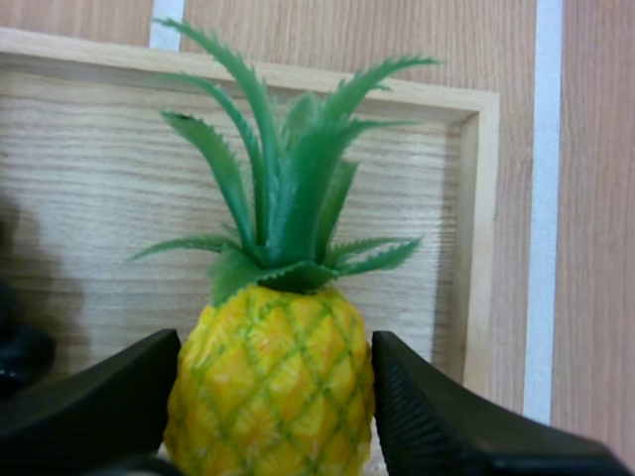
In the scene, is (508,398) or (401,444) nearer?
(401,444)

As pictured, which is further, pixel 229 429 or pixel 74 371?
pixel 74 371

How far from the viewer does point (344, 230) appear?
14.8cm

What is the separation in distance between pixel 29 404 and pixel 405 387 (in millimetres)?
74

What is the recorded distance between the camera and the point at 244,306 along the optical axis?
0.096 m

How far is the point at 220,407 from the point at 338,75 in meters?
0.111

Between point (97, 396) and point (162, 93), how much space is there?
11.0 cm

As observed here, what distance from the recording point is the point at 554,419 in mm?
159

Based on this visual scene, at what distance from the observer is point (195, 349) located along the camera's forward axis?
0.314 feet

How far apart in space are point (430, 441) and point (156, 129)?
13.5 cm

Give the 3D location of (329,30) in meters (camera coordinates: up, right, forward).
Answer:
(0.089, 0.004, 0.160)

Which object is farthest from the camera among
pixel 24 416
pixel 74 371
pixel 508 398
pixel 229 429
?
pixel 508 398

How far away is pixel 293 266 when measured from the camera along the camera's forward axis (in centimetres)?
9.9

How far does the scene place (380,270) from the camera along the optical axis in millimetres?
146

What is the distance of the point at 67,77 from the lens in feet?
0.457

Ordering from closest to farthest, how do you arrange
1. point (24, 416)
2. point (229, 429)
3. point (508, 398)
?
point (24, 416) < point (229, 429) < point (508, 398)

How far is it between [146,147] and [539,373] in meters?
0.182

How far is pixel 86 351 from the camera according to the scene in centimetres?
13.8

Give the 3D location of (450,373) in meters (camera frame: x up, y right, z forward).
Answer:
(-0.049, 0.049, 0.143)

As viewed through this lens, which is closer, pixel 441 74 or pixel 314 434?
pixel 314 434

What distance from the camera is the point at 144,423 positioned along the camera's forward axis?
0.095m

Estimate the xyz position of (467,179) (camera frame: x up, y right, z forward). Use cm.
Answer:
(2.3, 5.5, 14.4)

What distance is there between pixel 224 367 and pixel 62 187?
4.00 inches
